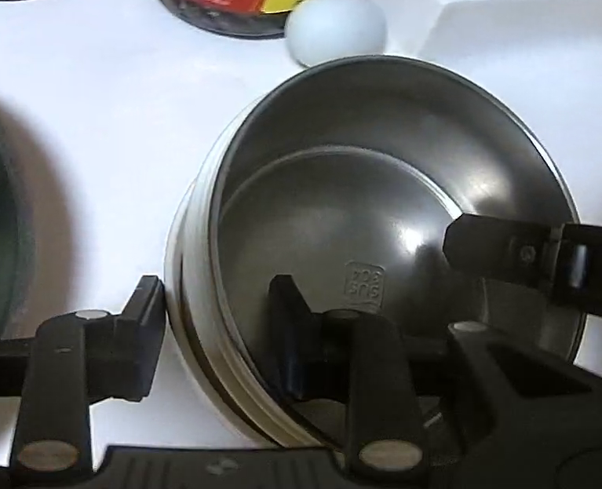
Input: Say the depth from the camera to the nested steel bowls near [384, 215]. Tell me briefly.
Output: It's about 199 millimetres away.
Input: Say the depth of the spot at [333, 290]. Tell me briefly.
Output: It's about 192 millimetres away.
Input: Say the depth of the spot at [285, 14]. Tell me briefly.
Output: It's about 302 millimetres away.
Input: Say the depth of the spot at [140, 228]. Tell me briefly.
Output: It's about 239 millimetres away.
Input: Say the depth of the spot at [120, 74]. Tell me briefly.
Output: It's about 281 millimetres away.
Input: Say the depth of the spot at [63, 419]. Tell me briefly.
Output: It's about 69 millimetres away.
